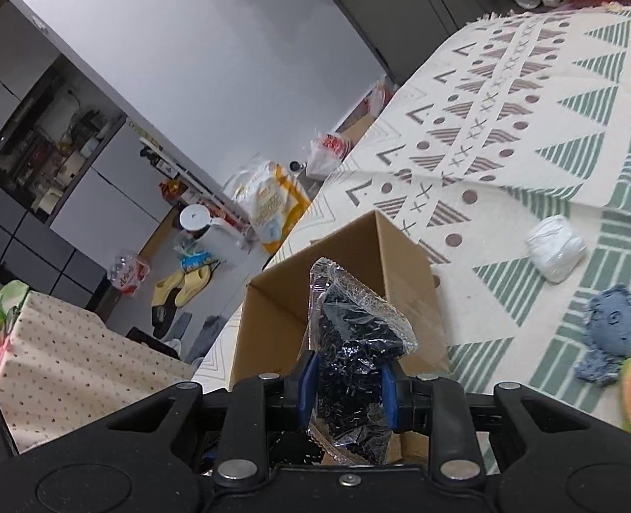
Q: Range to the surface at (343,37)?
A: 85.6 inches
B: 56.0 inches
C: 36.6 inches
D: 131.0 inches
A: B
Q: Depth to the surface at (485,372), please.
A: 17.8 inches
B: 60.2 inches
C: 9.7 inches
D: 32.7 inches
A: C
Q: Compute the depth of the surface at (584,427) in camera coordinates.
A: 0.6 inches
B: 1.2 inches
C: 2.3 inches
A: C
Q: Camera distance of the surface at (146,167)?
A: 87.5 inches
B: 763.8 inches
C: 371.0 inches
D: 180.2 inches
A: A
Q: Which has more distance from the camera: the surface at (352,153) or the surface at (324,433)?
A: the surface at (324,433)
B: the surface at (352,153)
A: B
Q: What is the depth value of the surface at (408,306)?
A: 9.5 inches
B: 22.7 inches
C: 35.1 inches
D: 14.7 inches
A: A
